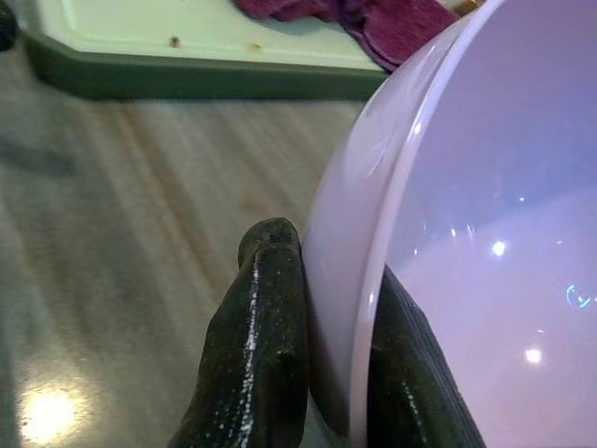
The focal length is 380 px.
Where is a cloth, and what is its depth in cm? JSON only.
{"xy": [374, 18], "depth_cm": 30.0}
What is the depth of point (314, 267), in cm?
7.2
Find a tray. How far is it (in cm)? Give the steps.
Location: (187, 55)
Edge pixels: (25, 48), (362, 50)
Size in pixels = sqrt((362 - 25)^2 + (50 - 48)^2) = 337 px
Actual size ≈ 21.9 cm
Distance from the camera = focal length * actual size / size in pixels = 380 * 21.9 / 337 = 24.7 cm
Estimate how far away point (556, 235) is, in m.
0.149
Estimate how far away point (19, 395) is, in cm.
13.3
